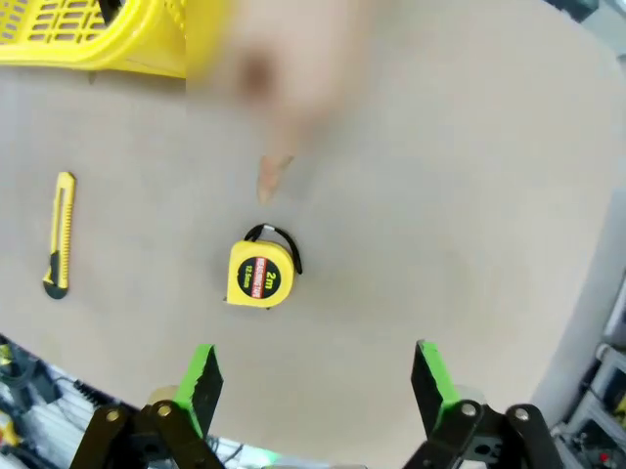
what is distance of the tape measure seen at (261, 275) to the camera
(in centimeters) 30.5
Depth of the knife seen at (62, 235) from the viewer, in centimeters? 31.2
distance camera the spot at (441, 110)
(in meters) 0.298
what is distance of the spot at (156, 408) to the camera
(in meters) 0.092
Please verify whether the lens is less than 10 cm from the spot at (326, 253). no
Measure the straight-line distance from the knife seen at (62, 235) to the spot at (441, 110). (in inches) 15.8
